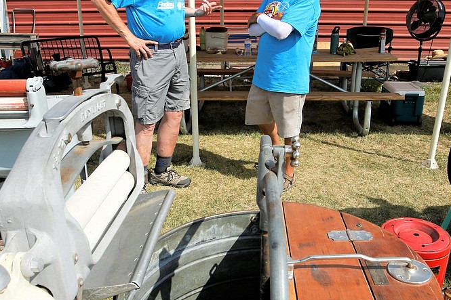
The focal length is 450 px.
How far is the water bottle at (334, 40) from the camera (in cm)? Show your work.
Edge pixels: (336, 25), (333, 54)
Physical size ≈ 38.0 cm
Apparent size = √((336 - 333)² + (54 - 25)²) = 29 px
Distance from the camera = focal length · physical size / apparent size = 450 · 38.0 / 29 = 589.7 cm
